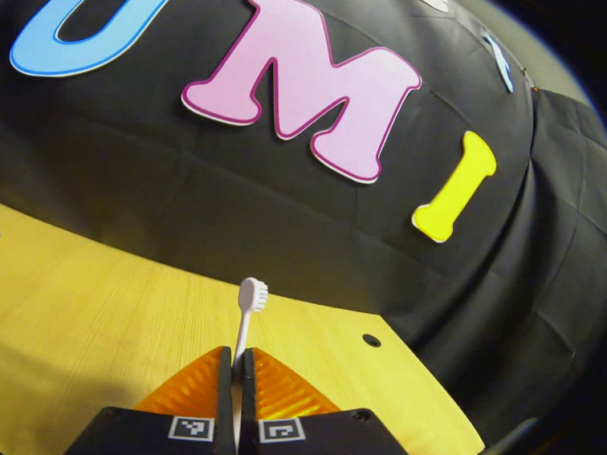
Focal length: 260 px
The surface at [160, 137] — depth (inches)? 12.5 inches
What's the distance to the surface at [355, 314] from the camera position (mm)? 601 millimetres
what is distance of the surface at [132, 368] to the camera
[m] 0.191 metres
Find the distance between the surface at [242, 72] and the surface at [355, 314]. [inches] 24.4 inches
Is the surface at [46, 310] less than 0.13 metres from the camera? Nope
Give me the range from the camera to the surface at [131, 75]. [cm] 25.5 centimetres
